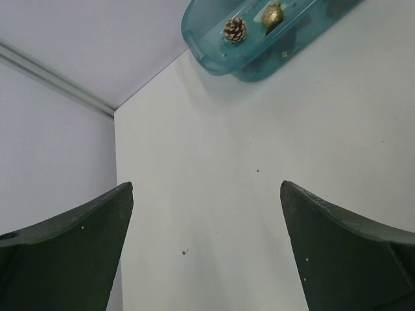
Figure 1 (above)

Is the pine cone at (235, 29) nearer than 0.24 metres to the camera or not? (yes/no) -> No
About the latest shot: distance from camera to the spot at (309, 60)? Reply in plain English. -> Roughly 0.388 metres.
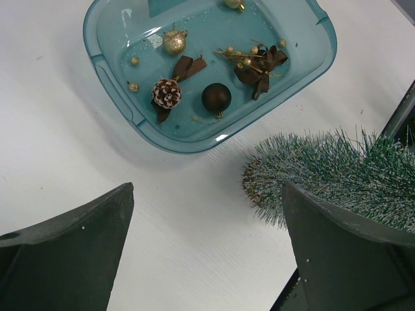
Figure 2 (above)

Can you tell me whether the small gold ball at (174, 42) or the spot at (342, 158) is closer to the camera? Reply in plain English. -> The spot at (342, 158) is closer.
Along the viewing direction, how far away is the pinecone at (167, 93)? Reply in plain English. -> It's roughly 0.377 metres from the lens.
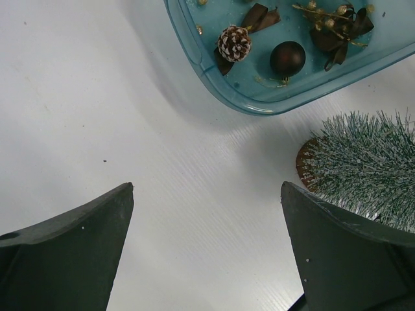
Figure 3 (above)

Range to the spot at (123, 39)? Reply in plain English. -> 0.327 metres or so.
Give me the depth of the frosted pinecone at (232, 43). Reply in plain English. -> It's about 0.325 metres away.
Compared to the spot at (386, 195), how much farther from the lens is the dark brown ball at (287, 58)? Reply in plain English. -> Roughly 0.082 metres.
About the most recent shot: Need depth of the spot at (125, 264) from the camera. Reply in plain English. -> That's 0.319 metres.
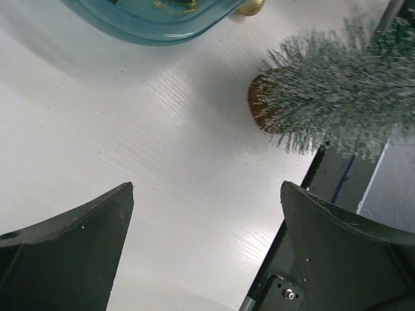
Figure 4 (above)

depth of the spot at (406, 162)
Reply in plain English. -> Close to 0.492 metres.
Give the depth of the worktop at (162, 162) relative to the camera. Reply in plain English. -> I'd estimate 0.283 metres.
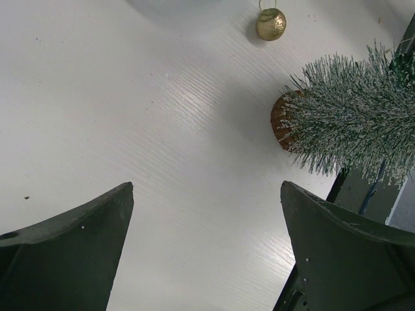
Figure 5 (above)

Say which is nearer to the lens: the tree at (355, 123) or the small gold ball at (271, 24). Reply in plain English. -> The tree, it seems.
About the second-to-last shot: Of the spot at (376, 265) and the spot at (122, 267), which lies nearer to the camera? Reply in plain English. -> The nearer one is the spot at (376, 265).
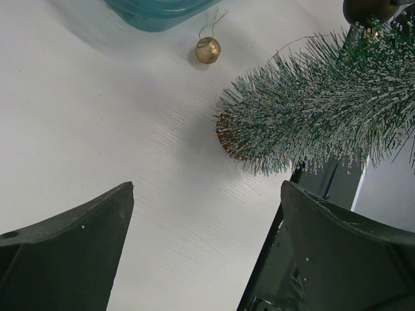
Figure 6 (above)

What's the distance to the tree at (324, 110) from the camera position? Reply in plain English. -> 0.206 metres or so.
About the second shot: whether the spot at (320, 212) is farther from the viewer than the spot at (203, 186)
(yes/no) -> No
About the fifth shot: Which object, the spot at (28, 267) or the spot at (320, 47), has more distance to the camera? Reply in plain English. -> The spot at (320, 47), it's more distant.
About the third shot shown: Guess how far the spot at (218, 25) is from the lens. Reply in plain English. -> About 0.356 metres.
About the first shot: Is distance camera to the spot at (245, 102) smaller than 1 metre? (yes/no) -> Yes
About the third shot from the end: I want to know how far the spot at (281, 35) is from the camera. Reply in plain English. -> That's 0.356 metres.
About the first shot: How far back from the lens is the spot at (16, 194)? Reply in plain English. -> The spot at (16, 194) sits about 0.426 metres away.
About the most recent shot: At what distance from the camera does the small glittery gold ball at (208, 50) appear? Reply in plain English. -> Roughly 0.362 metres.
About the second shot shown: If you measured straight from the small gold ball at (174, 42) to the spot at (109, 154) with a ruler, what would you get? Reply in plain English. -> Somewhere around 0.203 metres.
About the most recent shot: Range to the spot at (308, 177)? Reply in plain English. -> 0.421 metres from the camera.
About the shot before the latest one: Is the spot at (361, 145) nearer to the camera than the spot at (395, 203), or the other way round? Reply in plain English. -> It's the spot at (361, 145).
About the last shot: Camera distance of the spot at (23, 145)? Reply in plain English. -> 0.284 metres, roughly.
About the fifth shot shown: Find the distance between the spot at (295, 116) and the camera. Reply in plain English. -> I'd say 0.292 metres.
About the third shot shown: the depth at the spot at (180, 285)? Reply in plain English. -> Close to 0.335 metres.
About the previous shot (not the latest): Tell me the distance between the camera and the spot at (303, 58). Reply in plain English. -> 0.363 metres from the camera.
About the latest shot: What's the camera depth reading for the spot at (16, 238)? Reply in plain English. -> Its depth is about 0.071 metres.
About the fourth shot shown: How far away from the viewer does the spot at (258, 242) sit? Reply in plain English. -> Roughly 0.344 metres from the viewpoint.
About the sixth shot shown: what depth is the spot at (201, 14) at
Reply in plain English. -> The spot at (201, 14) sits about 0.402 metres away.
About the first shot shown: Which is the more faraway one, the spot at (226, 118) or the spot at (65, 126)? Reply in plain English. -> My answer is the spot at (65, 126).
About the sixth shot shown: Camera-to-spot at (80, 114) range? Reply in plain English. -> It's about 0.312 metres away.
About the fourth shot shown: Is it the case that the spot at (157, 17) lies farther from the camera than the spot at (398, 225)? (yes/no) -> No
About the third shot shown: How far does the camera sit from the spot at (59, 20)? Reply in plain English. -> I'd estimate 0.311 metres.
